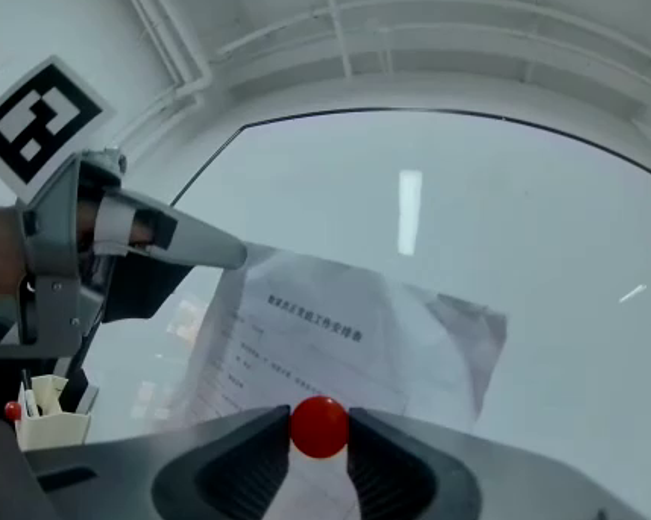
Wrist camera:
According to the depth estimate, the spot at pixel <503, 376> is 14.3 centimetres from the camera.
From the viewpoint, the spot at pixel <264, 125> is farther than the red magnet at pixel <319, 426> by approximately 47.2 centimetres.
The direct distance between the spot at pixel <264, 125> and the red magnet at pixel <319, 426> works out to 65.9 centimetres.
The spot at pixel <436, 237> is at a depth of 23.4 centimetres.
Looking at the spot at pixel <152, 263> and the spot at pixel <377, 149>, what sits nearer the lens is the spot at pixel <152, 263>.
